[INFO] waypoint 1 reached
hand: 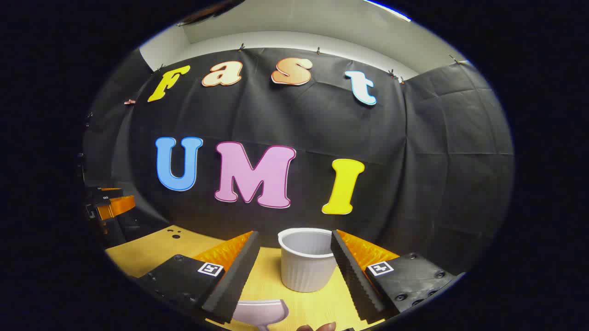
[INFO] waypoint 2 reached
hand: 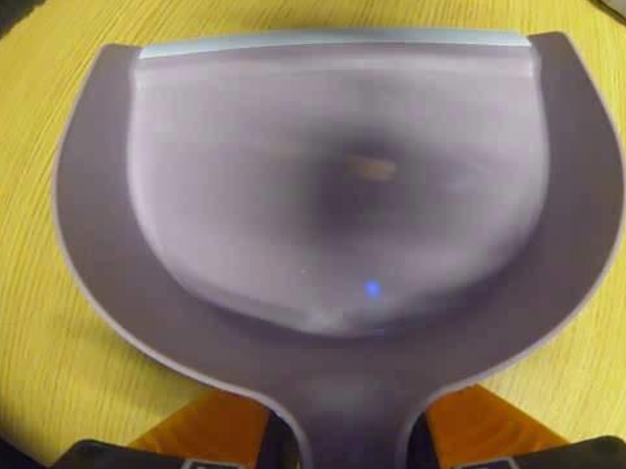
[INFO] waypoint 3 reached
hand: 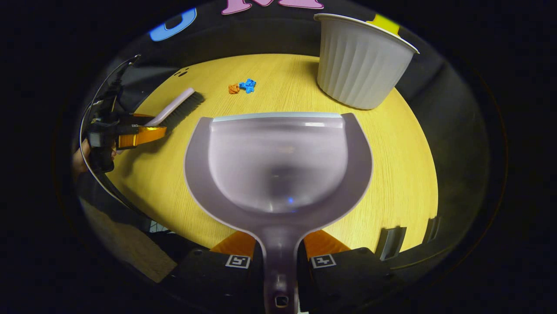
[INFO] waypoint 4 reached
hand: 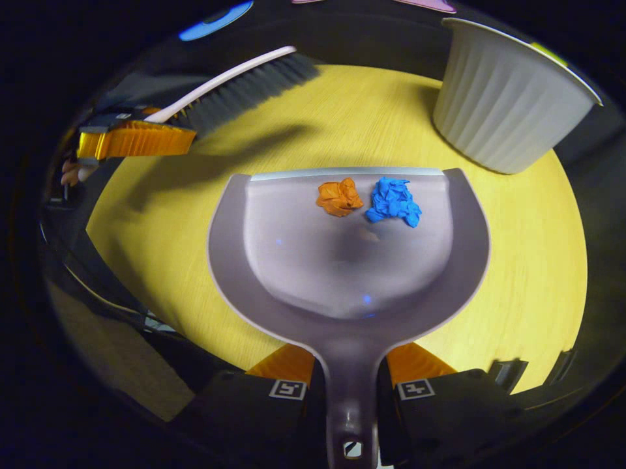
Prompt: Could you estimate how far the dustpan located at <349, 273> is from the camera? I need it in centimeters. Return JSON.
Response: {"result_cm": 16.5}

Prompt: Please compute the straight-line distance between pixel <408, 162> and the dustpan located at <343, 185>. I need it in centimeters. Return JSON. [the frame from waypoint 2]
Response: {"result_cm": 2.8}

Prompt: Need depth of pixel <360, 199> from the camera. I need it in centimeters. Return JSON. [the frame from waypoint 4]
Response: {"result_cm": 17.9}

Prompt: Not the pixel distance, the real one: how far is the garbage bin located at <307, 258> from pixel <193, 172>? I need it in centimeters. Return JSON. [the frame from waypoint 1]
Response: {"result_cm": 70.2}

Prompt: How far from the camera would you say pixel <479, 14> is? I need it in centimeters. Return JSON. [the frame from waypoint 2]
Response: {"result_cm": 17.6}

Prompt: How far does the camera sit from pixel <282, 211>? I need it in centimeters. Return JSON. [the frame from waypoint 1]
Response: {"result_cm": 71.5}

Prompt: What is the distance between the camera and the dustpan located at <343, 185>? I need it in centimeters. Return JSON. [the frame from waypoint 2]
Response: {"result_cm": 16.2}

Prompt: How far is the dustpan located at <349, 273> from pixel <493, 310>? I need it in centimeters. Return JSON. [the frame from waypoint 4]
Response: {"result_cm": 16.5}

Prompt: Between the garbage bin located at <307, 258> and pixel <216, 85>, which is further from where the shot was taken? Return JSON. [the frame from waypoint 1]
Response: {"result": "pixel <216, 85>"}

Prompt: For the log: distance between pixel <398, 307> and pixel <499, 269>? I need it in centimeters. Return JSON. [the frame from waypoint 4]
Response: {"result_cm": 13.7}

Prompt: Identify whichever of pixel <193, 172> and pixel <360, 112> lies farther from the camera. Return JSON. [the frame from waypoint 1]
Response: {"result": "pixel <360, 112>"}

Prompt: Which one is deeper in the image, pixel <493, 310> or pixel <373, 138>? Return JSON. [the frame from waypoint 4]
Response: {"result": "pixel <373, 138>"}

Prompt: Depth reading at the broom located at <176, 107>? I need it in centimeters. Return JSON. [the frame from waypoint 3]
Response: {"result_cm": 24.9}

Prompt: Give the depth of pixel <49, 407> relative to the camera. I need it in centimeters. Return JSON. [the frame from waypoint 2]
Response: {"result_cm": 15.6}

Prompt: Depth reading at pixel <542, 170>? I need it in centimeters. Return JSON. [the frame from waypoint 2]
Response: {"result_cm": 15.3}

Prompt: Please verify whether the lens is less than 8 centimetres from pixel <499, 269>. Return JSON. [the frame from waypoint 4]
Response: {"result": false}

